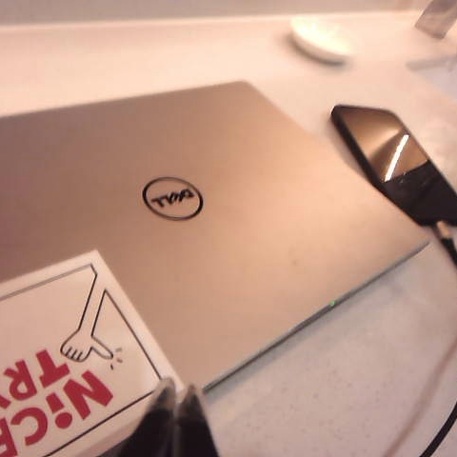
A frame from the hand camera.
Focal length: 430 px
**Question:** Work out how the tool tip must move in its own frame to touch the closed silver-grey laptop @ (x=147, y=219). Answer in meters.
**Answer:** Left 0.038m, then down 0.044m, then forward 0.171m

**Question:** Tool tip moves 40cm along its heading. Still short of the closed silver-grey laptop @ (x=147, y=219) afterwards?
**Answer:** No

